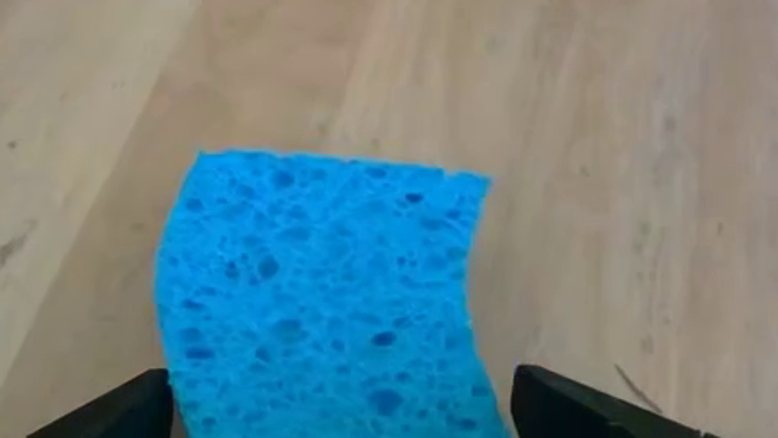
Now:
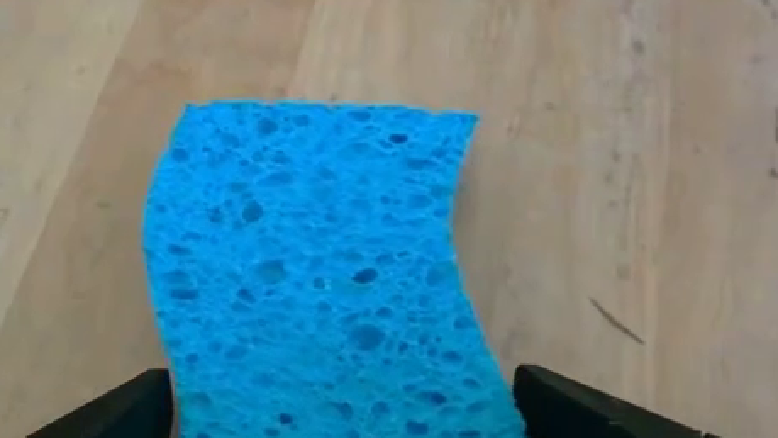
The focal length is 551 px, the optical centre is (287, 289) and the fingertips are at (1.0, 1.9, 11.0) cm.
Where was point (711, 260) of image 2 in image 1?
[729, 339]
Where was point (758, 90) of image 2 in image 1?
out of view
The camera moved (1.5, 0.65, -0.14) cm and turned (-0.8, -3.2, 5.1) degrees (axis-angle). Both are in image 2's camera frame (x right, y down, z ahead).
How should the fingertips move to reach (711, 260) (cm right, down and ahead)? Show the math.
Same point in image 1: (729, 339)
Lens distortion: small
Without the rotation = (729, 339) rotated by (0.8, 3.2, -5.1) degrees = (784, 291)
Parallax in x = 784 − 711 = 73 px
Pixels from centre = 784 − 287 = 497 px
Depth = (focal length × move right − pixels from centre × move ahead) / parallax = (551 × 1.5 − 497 × (-0.14)) / 73 = (826.5 − (-69.58)) / 73 = 896.08 / 73 = 12.3 cm
Right of the camera = (x − centre x) × depth / focal length = (711 − 287) × 12.3 / 551 = 9.5 cm
Down from the camera = (y − centre y) × depth / focal length = (260 − 289) × 12.3 / 551 = -0.6 cm
Offset = (right, down, depth) − fingertips = (9.5, -0.6, 12.3) − (1.0, 1.9, 11.0) = (8.5, -2.5, 1.3) cm
Would closing now pinch that exact spot? no
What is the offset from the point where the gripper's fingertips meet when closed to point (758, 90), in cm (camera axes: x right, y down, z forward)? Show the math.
Same point in image 1: out of view, so can't triangulate
Estimated depth ≈ 13.3 cm
Right of the camera ≈ 11.5 cm
Down from the camera ≈ -4.9 cm
Offset = (right, down, depth) − fingertips = (11.5, -4.9, 13.3) − (1.0, 1.9, 11.0) = (10.5, -6.8, 2.3) cm
Would closing now pinch that exact spot? no
